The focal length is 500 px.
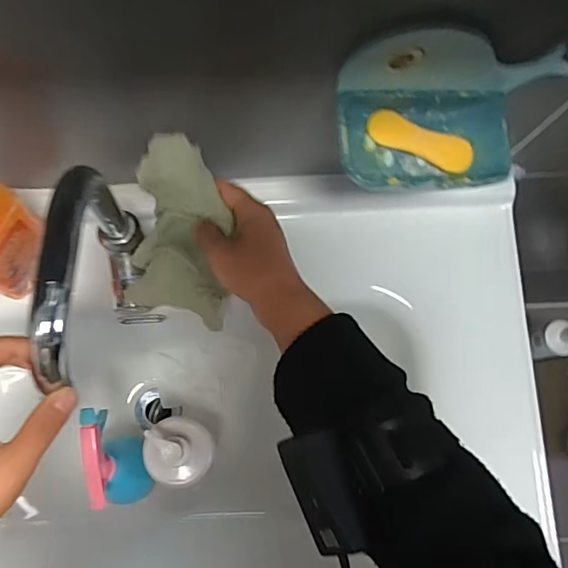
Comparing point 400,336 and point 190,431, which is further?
point 400,336

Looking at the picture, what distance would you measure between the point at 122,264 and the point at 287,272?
18.4 cm

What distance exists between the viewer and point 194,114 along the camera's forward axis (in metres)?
0.528

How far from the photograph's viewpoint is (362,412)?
31.6 centimetres

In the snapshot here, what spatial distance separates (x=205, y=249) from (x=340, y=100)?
14.6cm

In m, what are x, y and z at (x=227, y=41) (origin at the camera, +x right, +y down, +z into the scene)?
(-0.057, -0.229, 0.499)

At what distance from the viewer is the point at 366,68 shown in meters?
0.373

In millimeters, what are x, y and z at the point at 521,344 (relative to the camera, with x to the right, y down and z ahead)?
(243, 66, 553)

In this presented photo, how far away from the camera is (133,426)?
0.630 metres

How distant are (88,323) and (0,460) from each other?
0.382m

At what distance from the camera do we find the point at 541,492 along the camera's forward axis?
1.667 ft

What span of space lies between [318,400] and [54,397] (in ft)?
0.563

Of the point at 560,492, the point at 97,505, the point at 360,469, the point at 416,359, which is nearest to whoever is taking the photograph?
the point at 360,469

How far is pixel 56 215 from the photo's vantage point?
0.945ft

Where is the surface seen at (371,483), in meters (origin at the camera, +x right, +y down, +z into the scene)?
(0.050, 0.117, 0.291)

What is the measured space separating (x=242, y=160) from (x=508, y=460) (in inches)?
16.34

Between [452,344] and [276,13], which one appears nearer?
[276,13]

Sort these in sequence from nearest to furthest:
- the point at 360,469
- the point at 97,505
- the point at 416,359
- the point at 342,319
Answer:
1. the point at 360,469
2. the point at 342,319
3. the point at 97,505
4. the point at 416,359

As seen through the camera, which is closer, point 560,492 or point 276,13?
point 276,13

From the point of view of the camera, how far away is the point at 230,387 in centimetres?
61.6

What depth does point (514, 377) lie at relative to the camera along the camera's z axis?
54.9cm

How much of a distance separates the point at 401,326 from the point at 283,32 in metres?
0.314

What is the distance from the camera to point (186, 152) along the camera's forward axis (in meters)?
0.412
